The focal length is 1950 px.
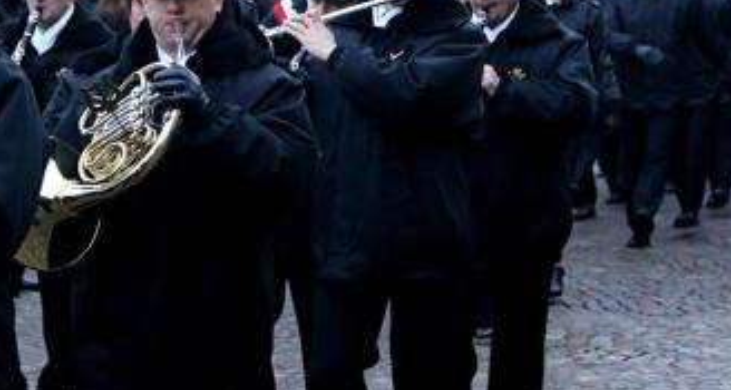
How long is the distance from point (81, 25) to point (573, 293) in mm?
4244

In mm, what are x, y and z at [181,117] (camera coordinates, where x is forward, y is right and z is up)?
(4909, -463, 196)

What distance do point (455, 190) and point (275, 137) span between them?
1.34 metres

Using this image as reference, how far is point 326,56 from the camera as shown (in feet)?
20.1

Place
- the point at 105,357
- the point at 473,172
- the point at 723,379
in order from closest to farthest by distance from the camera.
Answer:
the point at 105,357 < the point at 473,172 < the point at 723,379

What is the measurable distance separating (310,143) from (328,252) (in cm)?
105

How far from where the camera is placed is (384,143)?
248 inches

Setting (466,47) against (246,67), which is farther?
(466,47)

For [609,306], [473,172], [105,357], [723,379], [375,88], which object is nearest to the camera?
[105,357]

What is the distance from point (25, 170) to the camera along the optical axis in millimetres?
4345

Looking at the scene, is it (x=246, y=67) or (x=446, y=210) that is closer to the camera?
(x=246, y=67)

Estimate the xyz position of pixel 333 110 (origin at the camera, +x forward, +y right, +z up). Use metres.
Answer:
(6.51, -0.11, 0.28)

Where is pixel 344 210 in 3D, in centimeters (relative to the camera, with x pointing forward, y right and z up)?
(634, -7, -5)

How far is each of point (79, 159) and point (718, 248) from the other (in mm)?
9307

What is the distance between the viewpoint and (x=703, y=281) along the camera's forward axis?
40.7ft

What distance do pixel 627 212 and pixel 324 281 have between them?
8915 mm

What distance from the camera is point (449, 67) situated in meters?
6.23

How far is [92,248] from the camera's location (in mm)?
5131

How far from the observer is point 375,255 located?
6.26m

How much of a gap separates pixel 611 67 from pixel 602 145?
3087 mm

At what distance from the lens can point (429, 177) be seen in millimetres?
6324

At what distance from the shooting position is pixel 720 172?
15880 millimetres

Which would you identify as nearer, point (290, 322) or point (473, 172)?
point (473, 172)
